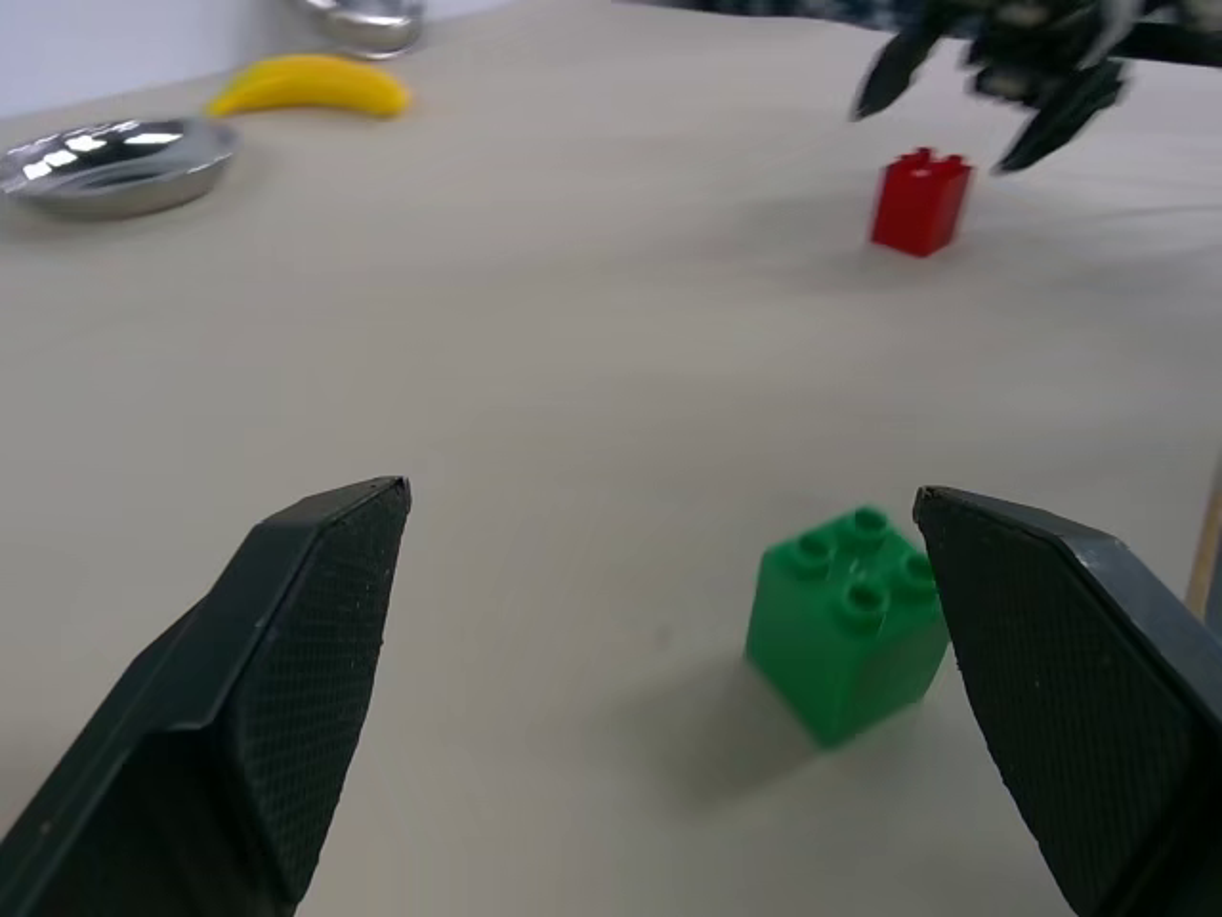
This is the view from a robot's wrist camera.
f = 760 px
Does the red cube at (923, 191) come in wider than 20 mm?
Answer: yes
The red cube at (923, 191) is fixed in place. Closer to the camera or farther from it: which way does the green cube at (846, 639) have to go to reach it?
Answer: farther
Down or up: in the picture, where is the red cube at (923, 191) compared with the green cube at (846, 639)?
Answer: up
